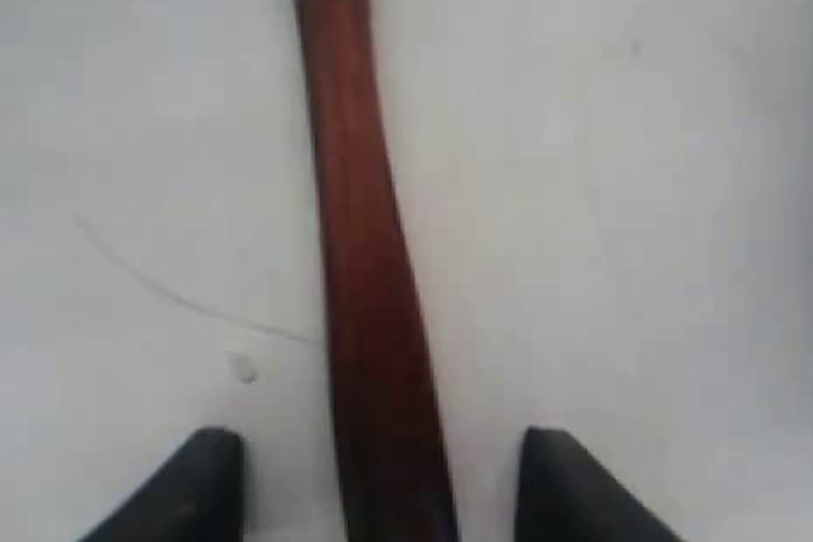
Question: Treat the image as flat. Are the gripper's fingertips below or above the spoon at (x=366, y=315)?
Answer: below

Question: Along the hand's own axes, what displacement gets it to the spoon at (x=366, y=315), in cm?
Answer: left 0.2, up 2.8, back 0.4

